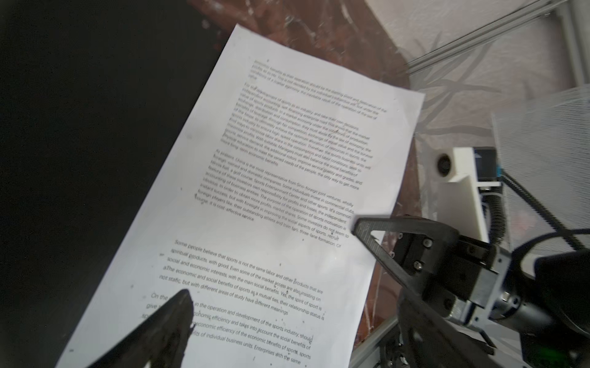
Q: Estimate the distance between the camera and the spot at (394, 333). Report lengths in cm. Roughly is fine.
A: 42 centimeters
Q: Say the depth of the spot at (480, 155). Report lengths in cm. Roughly is fine.
A: 19 centimeters
Q: Could you tell me how far apart the spot at (196, 58) and the spot at (182, 17) really are (cm)? Roughly is fine.
A: 4 centimeters
Q: Depth estimate for the spot at (95, 196), please. Report lengths in cm. Roughly is fine.
A: 14 centimeters
Q: Find the depth of the spot at (182, 17). Report lengths in cm. Roughly is fine.
A: 19 centimeters
